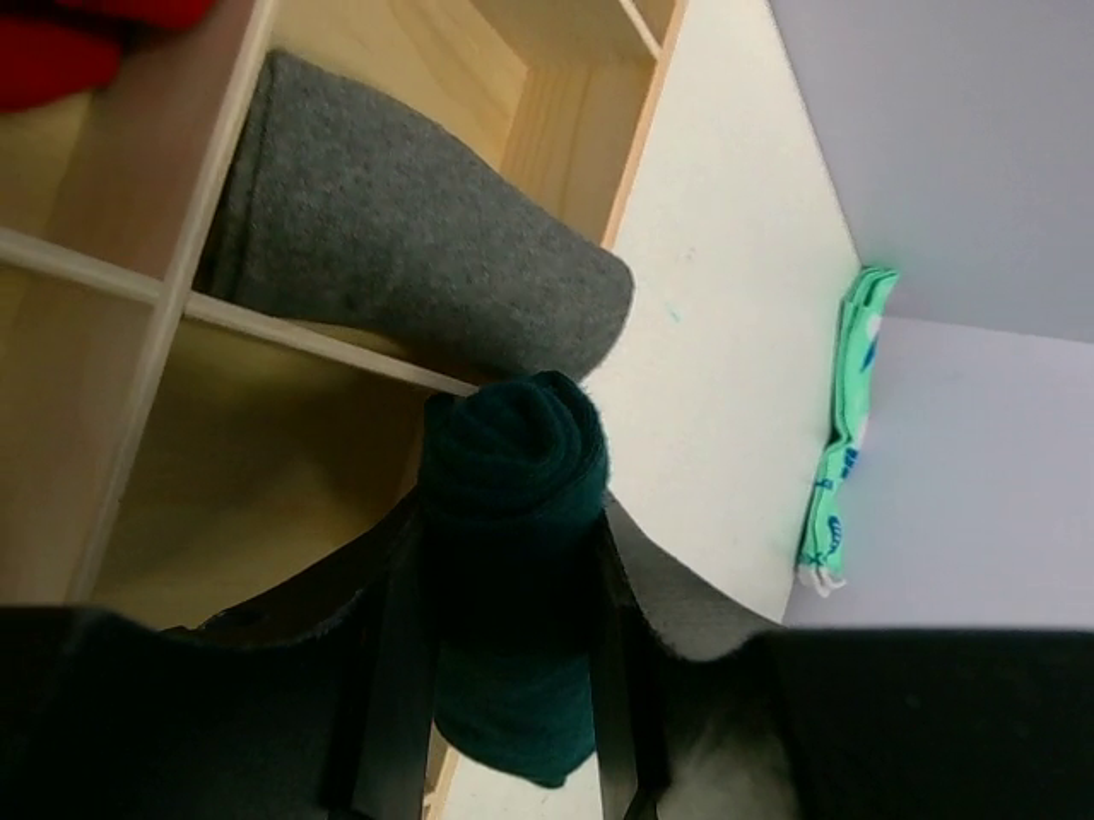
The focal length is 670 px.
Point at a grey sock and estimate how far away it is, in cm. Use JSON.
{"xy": [363, 217], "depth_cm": 12.9}
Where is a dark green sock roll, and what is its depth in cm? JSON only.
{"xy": [515, 453], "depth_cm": 12.4}
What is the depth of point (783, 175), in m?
0.433
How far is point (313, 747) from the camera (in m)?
0.063
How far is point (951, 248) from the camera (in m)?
0.589
